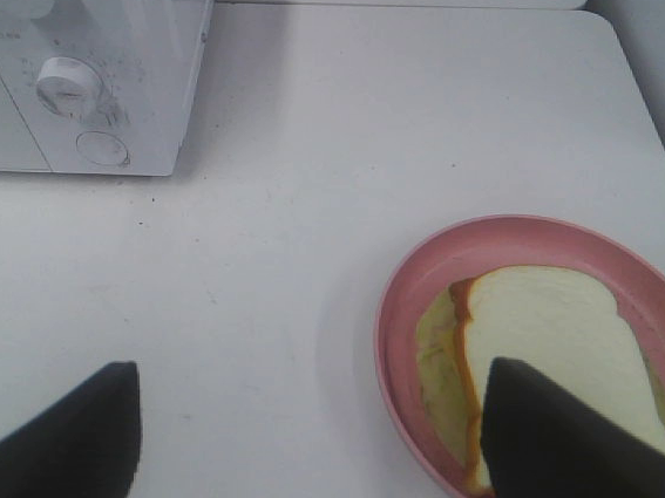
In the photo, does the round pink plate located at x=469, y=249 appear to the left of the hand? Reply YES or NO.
NO
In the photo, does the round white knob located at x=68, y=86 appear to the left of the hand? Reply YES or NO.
YES
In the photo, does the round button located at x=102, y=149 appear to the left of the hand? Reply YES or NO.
YES
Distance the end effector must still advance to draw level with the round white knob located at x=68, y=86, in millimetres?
Roughly 271 mm.
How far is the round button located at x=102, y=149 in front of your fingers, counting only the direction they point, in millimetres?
328 mm forward.
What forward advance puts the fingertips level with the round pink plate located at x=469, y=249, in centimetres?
28.5 cm ahead.
